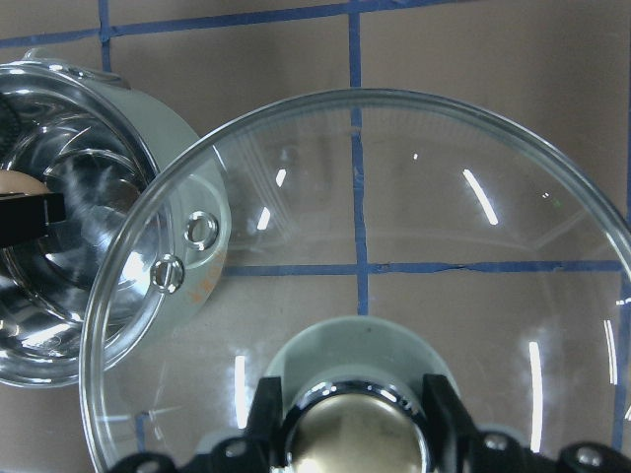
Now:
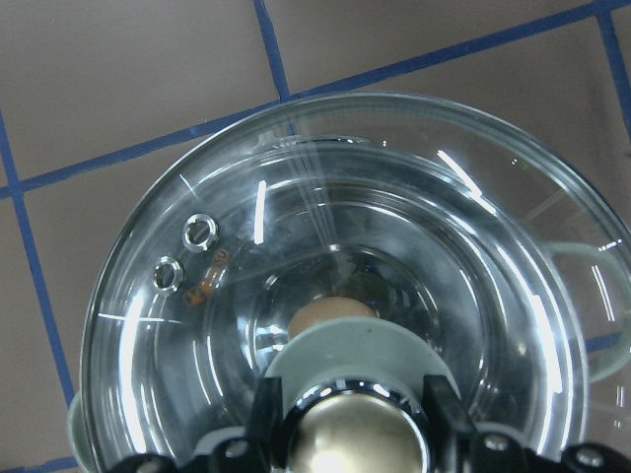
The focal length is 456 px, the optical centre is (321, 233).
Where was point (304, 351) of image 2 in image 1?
moved
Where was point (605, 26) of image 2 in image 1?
[353, 24]
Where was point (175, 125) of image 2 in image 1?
[21, 31]
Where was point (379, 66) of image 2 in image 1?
[179, 18]
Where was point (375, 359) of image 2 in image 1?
moved
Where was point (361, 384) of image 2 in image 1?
moved
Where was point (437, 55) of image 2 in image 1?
[223, 19]
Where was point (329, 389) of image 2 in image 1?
moved
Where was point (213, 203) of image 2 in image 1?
out of view
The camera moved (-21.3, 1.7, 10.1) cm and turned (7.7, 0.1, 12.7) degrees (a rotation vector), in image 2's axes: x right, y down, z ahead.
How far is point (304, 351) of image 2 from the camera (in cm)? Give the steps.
In image 1: it moved, so can't triangulate
Depth ≈ 16.3 cm
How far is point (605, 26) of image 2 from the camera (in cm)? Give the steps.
In image 1: (353, 24)
Lens distortion: small
With the camera's turn undone = (353, 24) rotated by (-7.7, -0.1, -12.7) degrees = (313, 92)
Parallax in x = 313 - 605 = -292 px
Pixels from centre = 313 - 321 = -8 px
Depth = (focal length · move right - pixels from centre · move ahead) / parallax = (456 · (-21.3) - (-8) · 10.1) / (-292) = (-9712.8 - (-80.8)) / (-292) = -9632 / (-292) = 33.0 cm
